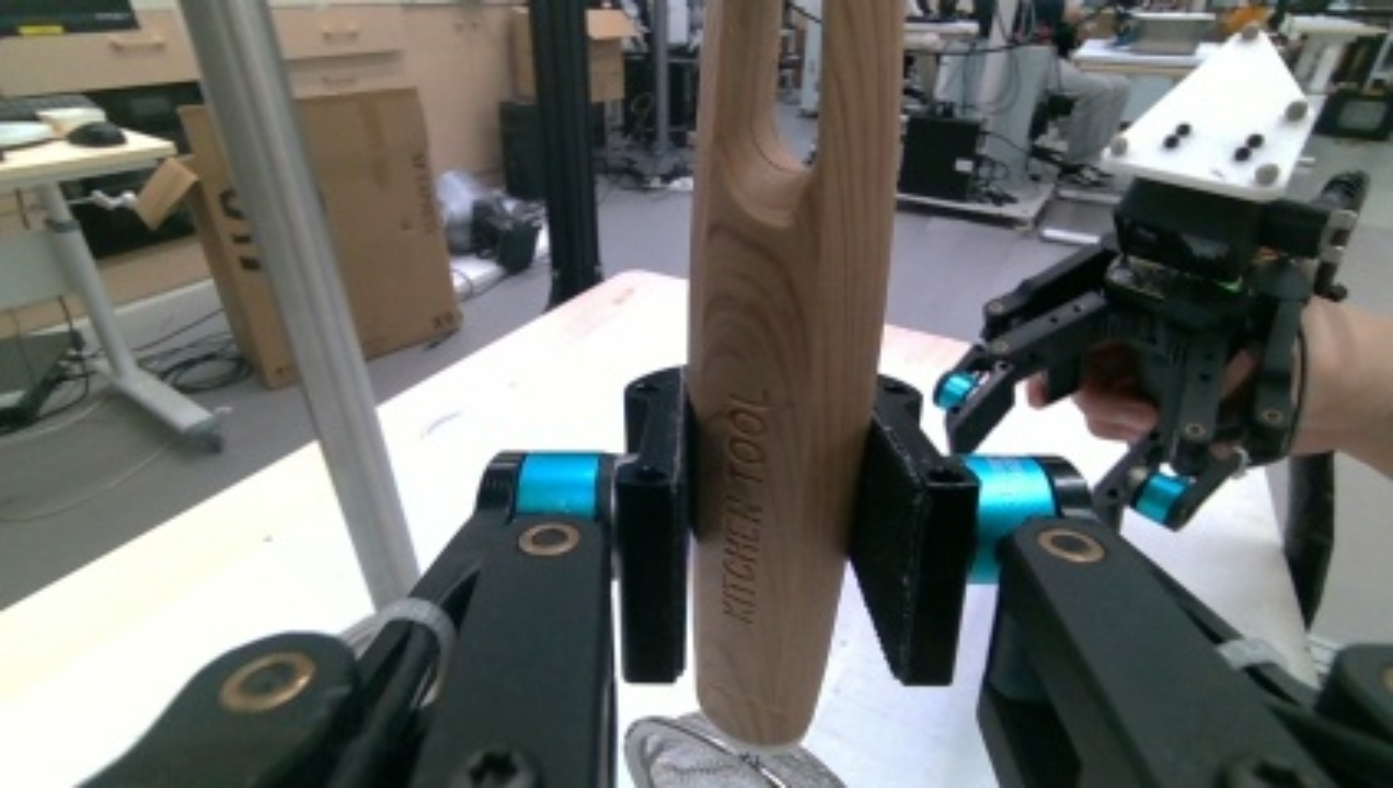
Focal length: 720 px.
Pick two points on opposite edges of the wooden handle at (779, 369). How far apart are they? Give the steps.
Actual size ≈ 2.2 cm
Edge pixels: (691, 364), (874, 375)
Size in the image = √((874 - 691)² + (375 - 364)²) = 183 px
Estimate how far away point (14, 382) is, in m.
1.694
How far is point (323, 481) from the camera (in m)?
0.448
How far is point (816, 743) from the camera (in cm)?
30.1
